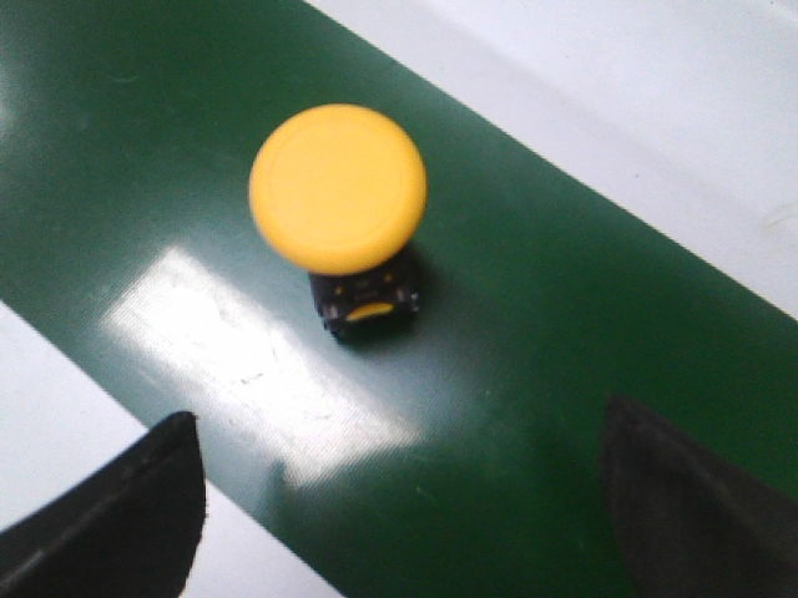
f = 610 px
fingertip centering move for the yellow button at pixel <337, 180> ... 1.5 cm left, 4.6 cm up
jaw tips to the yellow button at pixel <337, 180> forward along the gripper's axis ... 3.0 cm
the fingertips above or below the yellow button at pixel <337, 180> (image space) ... below
